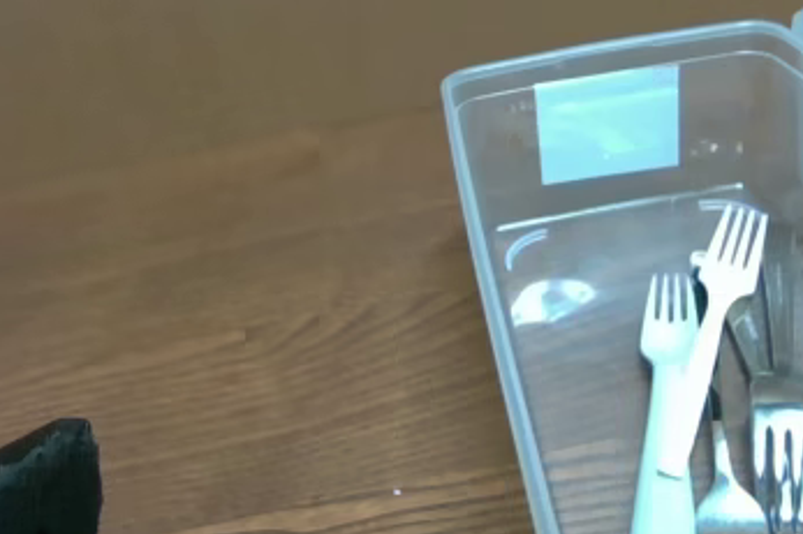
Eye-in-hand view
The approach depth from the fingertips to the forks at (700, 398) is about 15.9 centimetres.
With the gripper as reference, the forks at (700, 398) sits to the right.
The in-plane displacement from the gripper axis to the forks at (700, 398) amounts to 9.1 centimetres to the right and 13.1 centimetres down.
